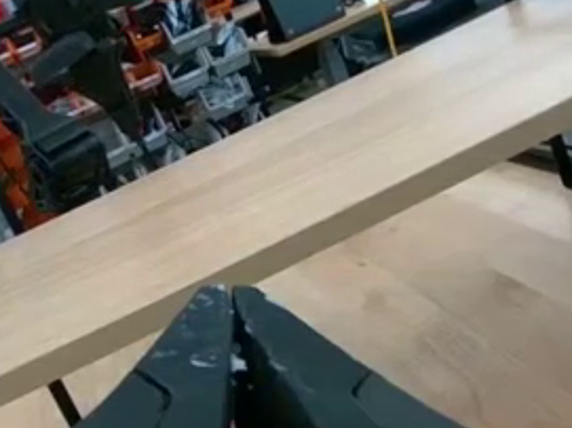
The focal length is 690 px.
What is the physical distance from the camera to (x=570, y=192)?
54.7 centimetres

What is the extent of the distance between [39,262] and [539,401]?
0.260 m

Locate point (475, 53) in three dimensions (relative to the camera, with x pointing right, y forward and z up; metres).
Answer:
(0.102, 0.402, 0.089)

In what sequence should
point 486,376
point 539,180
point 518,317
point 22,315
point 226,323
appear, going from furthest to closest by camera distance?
1. point 539,180
2. point 518,317
3. point 486,376
4. point 22,315
5. point 226,323

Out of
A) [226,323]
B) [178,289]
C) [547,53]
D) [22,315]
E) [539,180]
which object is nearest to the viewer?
[226,323]

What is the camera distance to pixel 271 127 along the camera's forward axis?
1.368 feet

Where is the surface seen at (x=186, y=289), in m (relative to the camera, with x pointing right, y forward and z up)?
(-0.039, 0.260, -0.029)

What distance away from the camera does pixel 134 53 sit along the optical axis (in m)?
2.453

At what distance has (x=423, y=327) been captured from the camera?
448 millimetres

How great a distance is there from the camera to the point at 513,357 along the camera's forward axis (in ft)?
1.309

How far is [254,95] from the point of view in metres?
2.669

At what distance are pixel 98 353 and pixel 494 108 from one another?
0.197m

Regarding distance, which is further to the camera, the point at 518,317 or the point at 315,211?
the point at 518,317

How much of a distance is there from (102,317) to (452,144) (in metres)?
0.158

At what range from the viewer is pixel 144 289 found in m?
0.268

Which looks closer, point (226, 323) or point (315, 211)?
point (226, 323)

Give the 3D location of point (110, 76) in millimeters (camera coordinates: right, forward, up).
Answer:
(-163, 612, 127)

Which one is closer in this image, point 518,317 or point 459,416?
point 459,416

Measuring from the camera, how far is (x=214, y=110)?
102.37 inches

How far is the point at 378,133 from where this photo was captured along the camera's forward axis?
0.340 metres

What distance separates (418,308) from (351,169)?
188 millimetres

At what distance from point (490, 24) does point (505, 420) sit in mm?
236

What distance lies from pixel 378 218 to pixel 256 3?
267.7 cm
